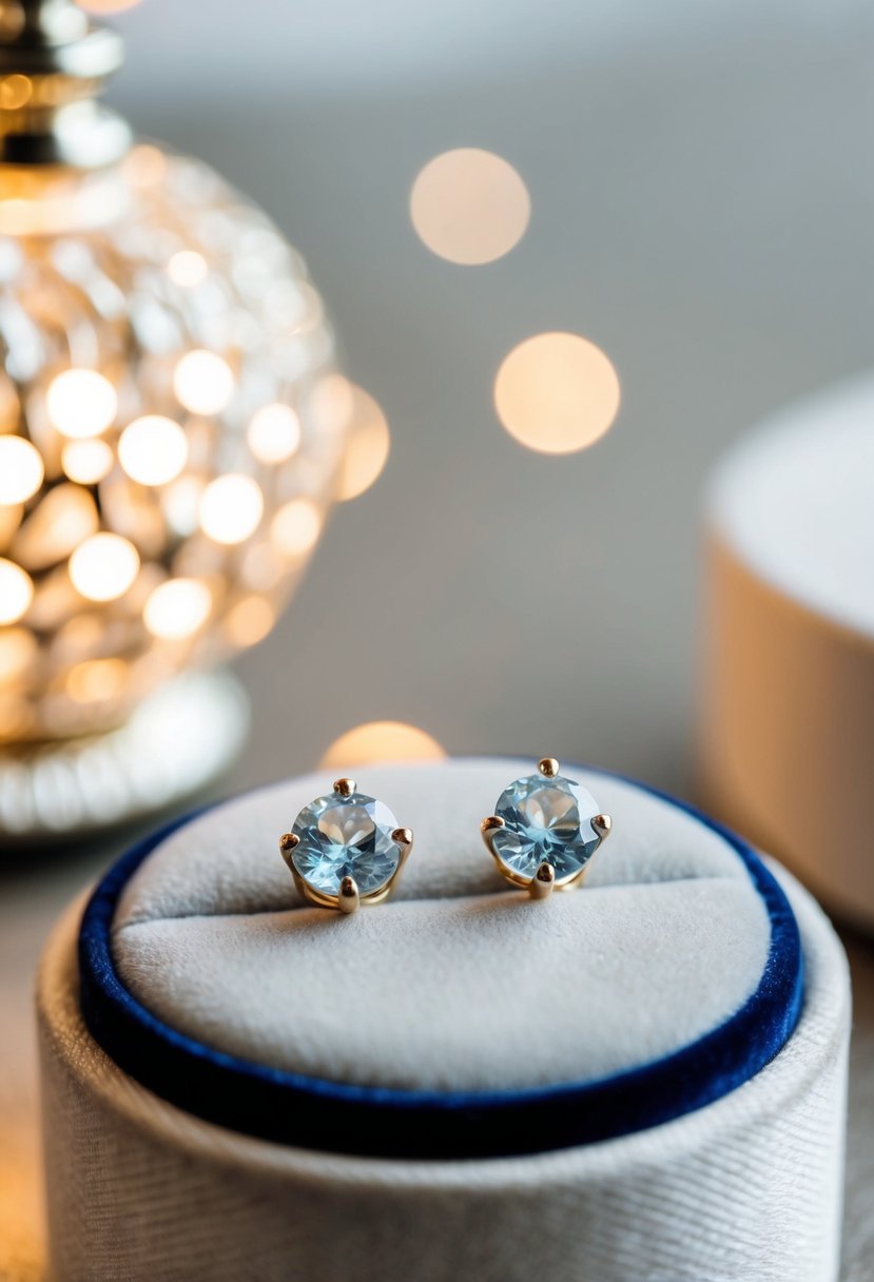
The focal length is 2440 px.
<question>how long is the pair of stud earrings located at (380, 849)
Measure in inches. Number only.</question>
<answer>0.8</answer>
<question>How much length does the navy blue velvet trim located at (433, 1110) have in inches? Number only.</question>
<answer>1.6</answer>
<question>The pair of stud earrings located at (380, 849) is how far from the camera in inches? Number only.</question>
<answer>6.2</answer>
